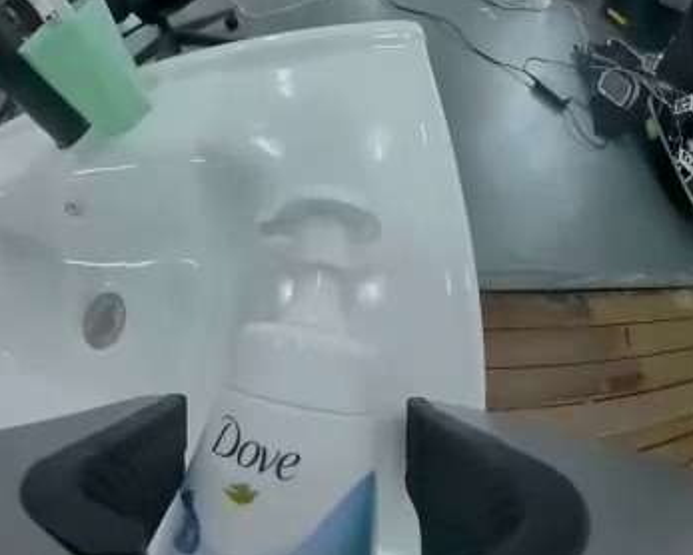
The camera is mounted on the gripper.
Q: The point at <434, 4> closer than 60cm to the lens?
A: no
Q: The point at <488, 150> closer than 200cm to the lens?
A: yes
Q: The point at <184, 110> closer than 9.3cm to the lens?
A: no
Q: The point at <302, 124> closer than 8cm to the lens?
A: no
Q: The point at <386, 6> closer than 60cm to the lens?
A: no
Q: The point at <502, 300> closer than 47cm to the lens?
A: no
